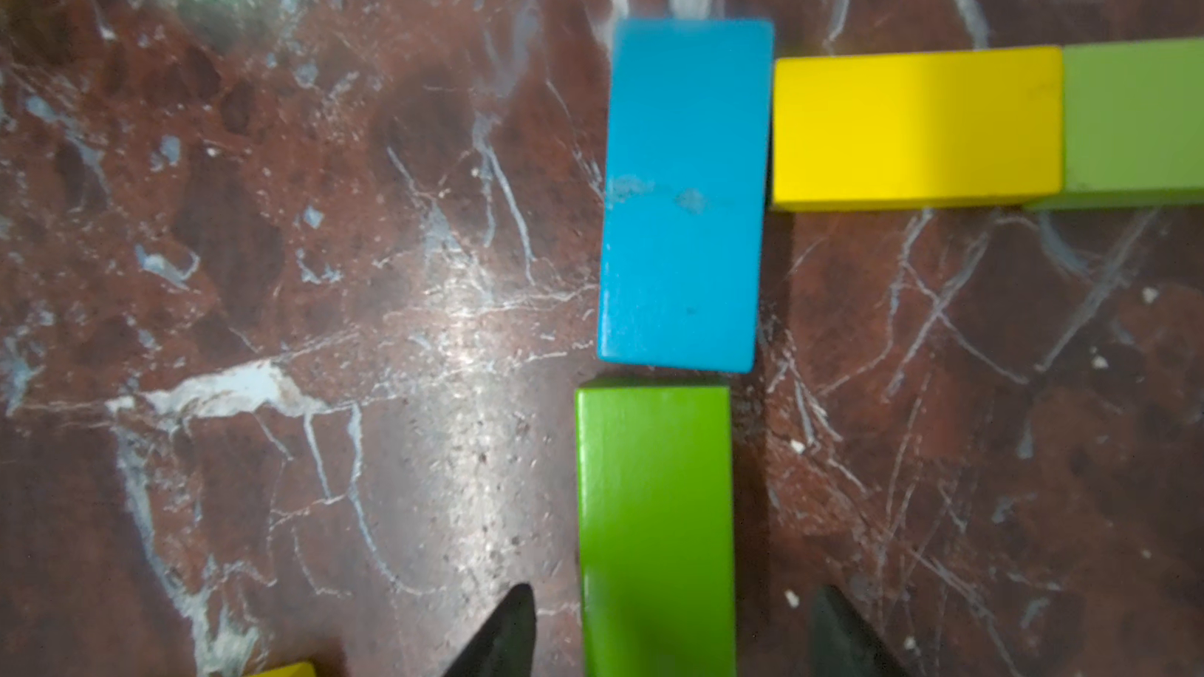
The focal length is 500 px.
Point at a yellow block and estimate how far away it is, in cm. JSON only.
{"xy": [905, 131], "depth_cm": 9.0}
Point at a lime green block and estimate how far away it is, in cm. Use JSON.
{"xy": [654, 433], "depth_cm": 9.4}
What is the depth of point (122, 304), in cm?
11.7
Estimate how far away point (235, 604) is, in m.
0.117
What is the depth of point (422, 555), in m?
0.113
